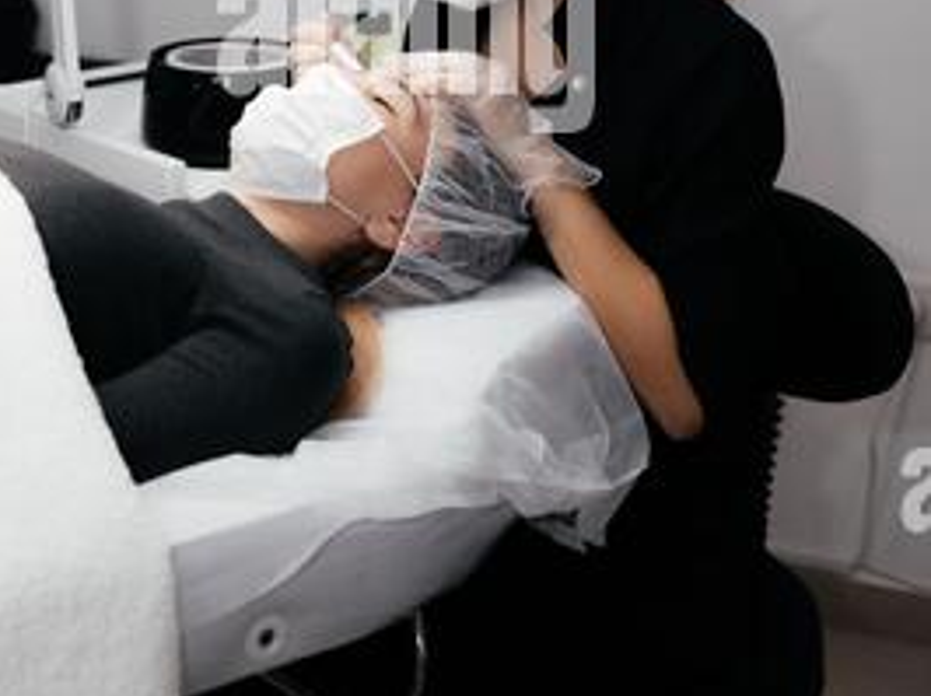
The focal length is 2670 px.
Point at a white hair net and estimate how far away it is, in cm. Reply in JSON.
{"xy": [453, 218], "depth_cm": 218.9}
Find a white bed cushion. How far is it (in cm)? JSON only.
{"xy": [404, 480], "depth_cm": 194.6}
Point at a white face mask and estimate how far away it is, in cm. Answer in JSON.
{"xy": [302, 138], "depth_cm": 218.1}
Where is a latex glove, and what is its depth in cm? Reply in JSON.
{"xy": [495, 117], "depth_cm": 219.0}
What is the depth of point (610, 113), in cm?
223.4
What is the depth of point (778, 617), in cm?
224.1
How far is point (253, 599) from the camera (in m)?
1.870
